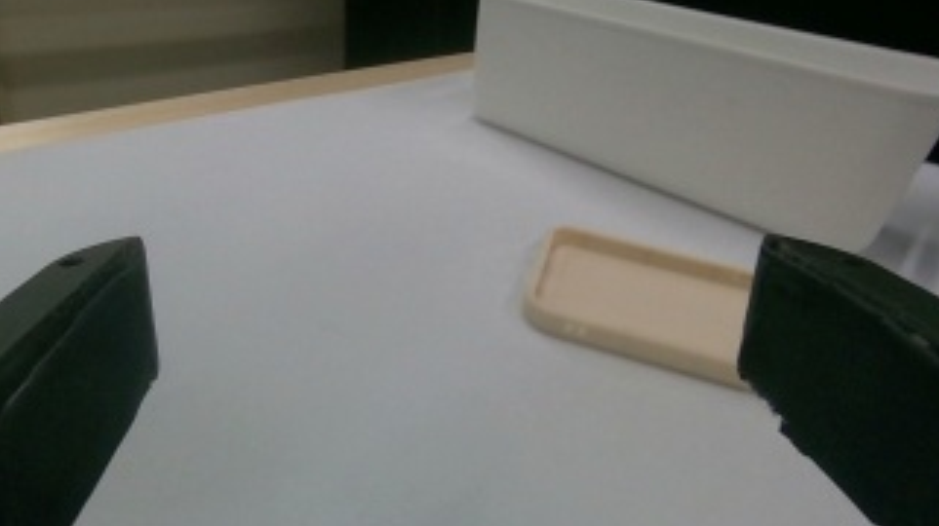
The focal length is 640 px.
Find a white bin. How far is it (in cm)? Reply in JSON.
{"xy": [770, 121], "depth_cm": 32.9}
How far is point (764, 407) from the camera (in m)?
0.234
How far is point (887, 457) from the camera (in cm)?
6.8
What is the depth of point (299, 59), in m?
1.836
